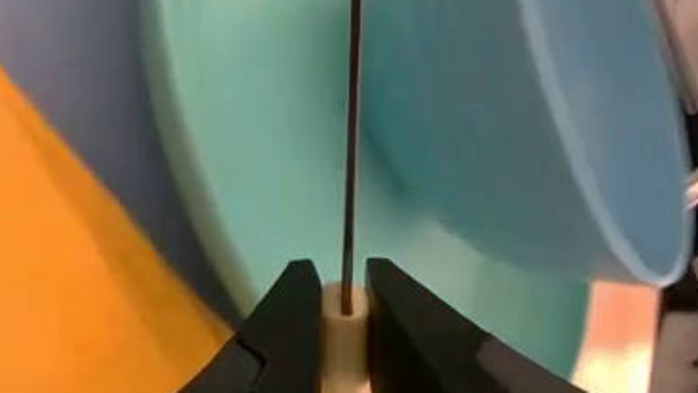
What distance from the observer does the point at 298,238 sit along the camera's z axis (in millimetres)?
191

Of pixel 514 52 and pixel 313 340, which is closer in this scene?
pixel 313 340

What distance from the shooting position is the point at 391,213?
235 millimetres

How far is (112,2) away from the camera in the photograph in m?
0.159

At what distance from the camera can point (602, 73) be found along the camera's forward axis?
10.47 inches

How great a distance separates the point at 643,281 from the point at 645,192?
7.6 centimetres

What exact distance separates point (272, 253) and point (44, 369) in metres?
0.074

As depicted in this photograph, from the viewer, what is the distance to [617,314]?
0.423 metres

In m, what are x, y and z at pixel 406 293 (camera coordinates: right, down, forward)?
(0.008, 0.014, 0.092)

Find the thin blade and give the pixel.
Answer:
(355, 35)

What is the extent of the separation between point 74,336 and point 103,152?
1.85 inches

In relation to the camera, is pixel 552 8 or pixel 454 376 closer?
pixel 454 376

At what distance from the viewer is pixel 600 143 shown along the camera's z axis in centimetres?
26.4

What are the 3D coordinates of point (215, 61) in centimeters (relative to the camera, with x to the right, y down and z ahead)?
(-3.9, -3.9, 17.6)

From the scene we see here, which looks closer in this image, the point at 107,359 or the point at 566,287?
the point at 107,359

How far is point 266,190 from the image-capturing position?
0.183 m

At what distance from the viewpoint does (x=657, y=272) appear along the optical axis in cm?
20.3

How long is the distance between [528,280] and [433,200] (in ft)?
0.357
